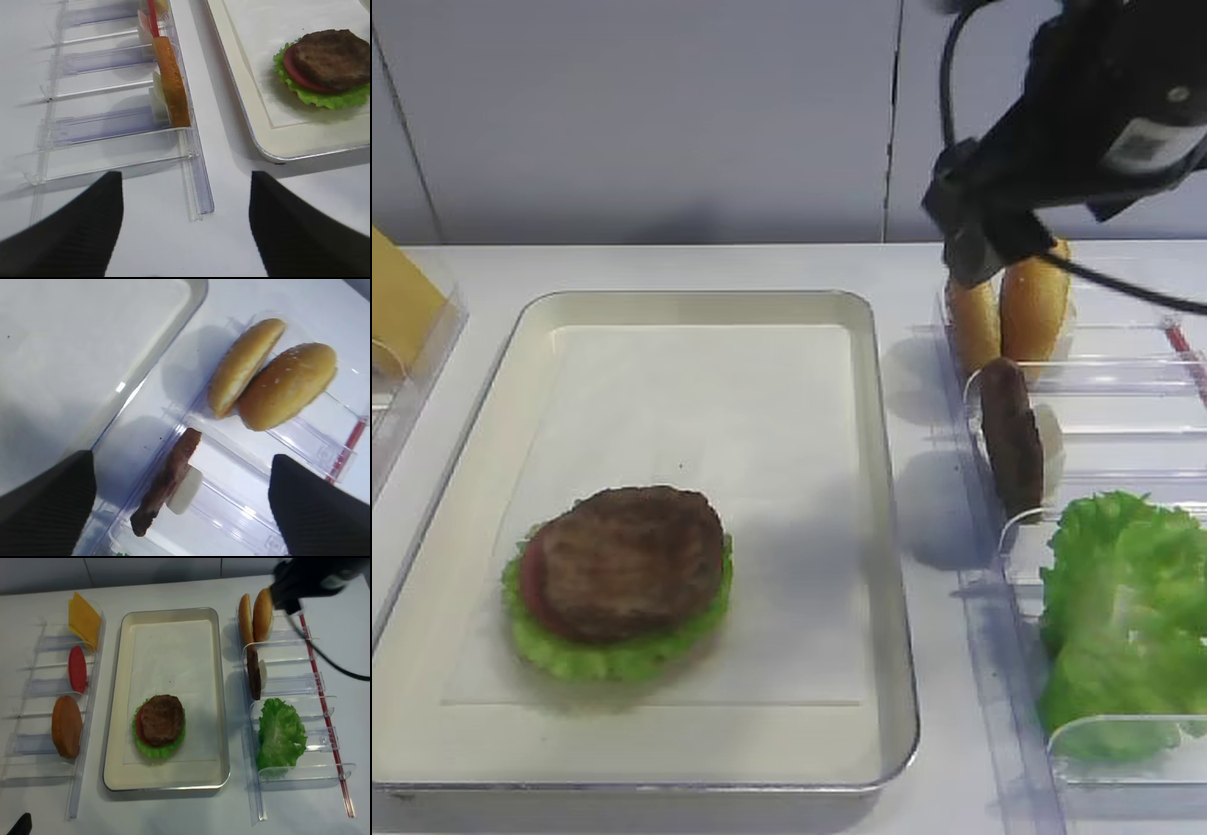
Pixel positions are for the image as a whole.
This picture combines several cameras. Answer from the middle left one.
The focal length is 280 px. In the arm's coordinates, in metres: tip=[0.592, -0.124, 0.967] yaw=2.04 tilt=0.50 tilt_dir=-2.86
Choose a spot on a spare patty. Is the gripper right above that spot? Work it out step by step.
Spare patty: at (168, 481)
Where the gripper would land: (174, 456)
Error right in the picture ≈ -0.004 m
Error up in the picture ≈ -0.017 m
Picture right, in the arm's axes = (cos(yaw), sin(yaw)) = (cos(2.04), sin(2.04)) = (-0.452, 0.892)
Picture up, in the arm's axes = (-sin(yaw), cos(yaw)) = (-0.892, -0.452)
Move = error right × picture right + error up × picture up = -0.004 × (-0.452, 0.892) + (-0.017) × (-0.892, -0.452) = (0.017, 0.004) m
New position = tip + move = (0.592, -0.124) + (0.017, 0.004) = (0.609, -0.120) m
Distance to move = √(0.017² + 0.004²) = 0.017 m
Lined up (within 0.02 m)? 0.017 < 0.02, so yes
